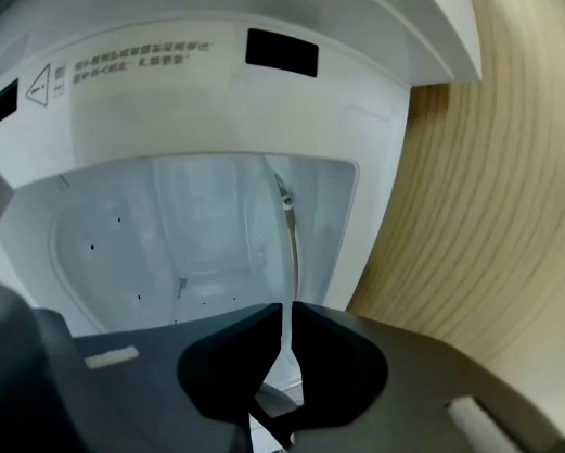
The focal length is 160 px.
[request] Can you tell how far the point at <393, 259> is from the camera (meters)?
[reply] 0.094
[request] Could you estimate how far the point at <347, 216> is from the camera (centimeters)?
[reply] 7.1
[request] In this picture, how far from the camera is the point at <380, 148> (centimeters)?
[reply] 5.9
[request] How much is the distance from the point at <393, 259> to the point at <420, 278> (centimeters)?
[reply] 2.2
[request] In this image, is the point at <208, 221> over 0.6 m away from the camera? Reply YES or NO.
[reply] NO.
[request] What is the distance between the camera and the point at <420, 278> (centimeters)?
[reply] 7.6
